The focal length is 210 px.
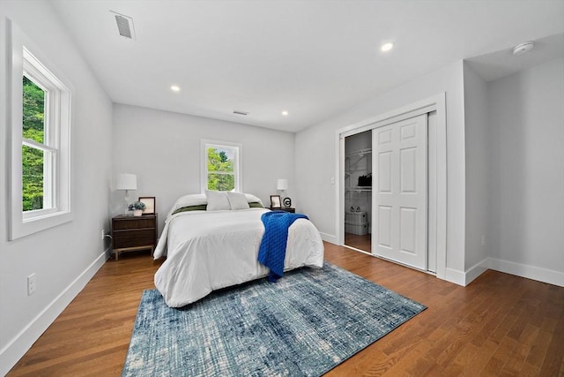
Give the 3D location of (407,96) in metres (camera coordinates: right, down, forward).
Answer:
(1.73, -1.26, 2.87)

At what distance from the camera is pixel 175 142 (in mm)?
3988

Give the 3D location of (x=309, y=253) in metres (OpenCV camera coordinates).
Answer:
(0.36, 0.85, 2.72)

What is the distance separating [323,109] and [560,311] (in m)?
3.61

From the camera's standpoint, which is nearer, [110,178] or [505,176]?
[505,176]

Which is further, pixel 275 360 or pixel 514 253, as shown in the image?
pixel 514 253

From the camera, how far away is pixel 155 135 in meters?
3.83

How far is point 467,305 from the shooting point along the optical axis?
1.92 metres

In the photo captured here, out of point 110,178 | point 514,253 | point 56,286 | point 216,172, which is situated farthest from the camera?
point 216,172

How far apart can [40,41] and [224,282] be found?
97.5 inches

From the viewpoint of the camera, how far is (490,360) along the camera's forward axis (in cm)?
131

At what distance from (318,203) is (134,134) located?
12.3 ft

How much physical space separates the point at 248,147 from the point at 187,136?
1.25 meters

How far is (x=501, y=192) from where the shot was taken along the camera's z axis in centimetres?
274

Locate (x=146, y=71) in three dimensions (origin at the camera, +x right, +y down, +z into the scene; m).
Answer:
(-1.69, -1.46, 2.60)

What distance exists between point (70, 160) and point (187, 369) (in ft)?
6.98

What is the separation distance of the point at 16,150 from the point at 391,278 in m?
3.48

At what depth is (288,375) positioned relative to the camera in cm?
120

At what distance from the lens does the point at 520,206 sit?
260 cm

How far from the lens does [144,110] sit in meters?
3.77

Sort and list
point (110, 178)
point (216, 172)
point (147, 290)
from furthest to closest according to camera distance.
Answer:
point (216, 172)
point (110, 178)
point (147, 290)

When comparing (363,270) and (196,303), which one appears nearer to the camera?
(196,303)

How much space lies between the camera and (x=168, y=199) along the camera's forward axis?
392 cm
